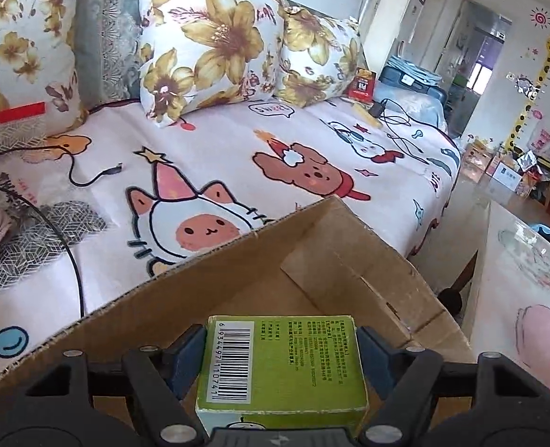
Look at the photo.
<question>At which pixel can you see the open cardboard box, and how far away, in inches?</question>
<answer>(349, 256), 11 inches</answer>
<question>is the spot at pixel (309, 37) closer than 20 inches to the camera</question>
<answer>No</answer>
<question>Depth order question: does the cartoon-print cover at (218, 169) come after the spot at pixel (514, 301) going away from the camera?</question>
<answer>Yes</answer>
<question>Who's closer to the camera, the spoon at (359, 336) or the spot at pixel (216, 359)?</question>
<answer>Not visible</answer>
